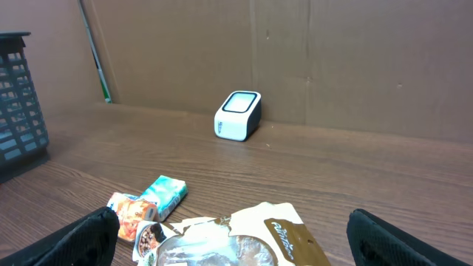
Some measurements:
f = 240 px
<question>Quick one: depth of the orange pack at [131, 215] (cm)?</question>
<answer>Depth: 31.7 centimeters.</answer>
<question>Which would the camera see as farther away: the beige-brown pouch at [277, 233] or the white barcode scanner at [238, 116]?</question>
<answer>It would be the white barcode scanner.</answer>
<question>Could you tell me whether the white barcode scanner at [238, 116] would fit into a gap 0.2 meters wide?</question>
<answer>yes</answer>
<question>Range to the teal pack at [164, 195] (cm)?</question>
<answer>Roughly 36.9 centimeters from the viewpoint.</answer>
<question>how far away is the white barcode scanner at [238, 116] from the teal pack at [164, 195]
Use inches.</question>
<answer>Just about 10.4 inches.</answer>
